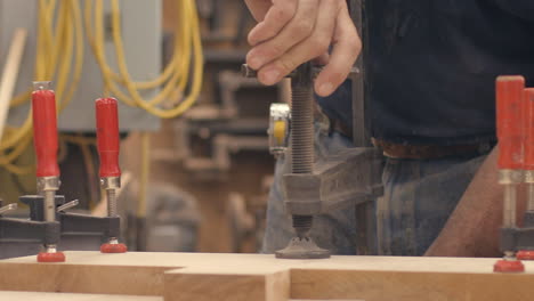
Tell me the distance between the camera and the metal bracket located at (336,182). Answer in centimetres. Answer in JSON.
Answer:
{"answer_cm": 173}
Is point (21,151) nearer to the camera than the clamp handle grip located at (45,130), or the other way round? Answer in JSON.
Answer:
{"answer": "clamp handle grip located at (45,130)"}
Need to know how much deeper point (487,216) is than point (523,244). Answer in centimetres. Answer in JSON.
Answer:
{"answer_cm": 29}
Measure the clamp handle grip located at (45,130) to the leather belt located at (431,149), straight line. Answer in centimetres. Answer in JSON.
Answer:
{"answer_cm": 72}
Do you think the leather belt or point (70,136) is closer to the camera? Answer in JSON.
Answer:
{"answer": "leather belt"}
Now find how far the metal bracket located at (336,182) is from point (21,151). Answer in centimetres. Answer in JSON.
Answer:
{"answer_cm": 115}
